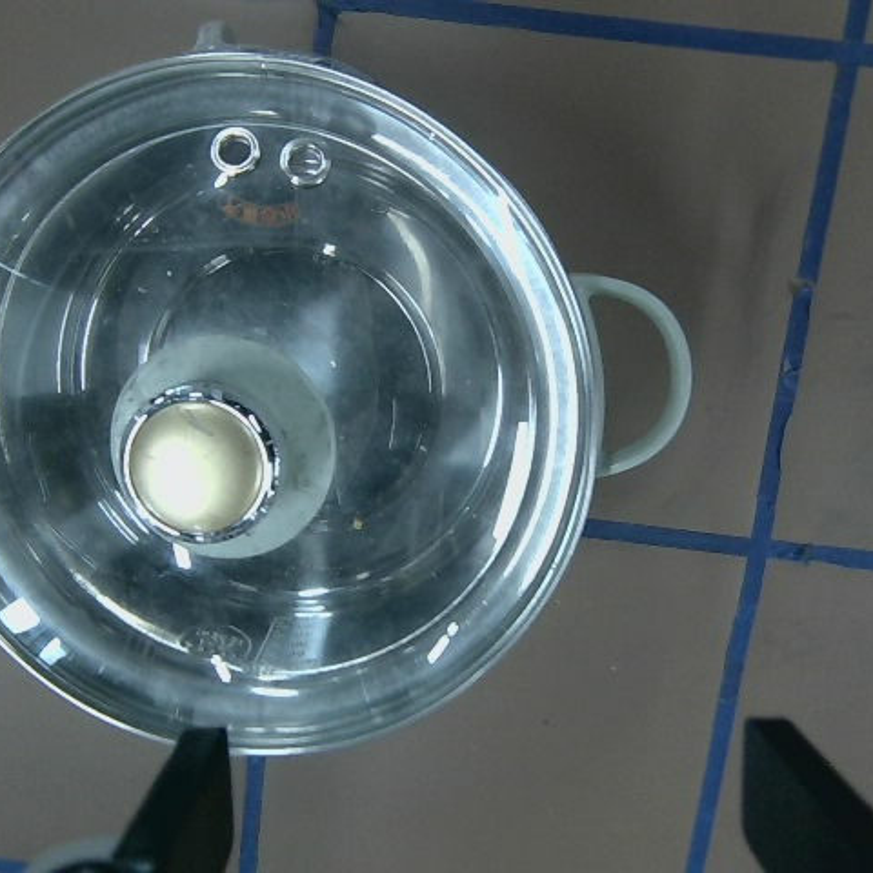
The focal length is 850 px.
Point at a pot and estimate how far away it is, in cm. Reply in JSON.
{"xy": [246, 373], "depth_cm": 24.9}
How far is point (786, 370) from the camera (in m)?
0.413
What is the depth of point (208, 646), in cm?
33.5
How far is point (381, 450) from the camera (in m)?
0.381
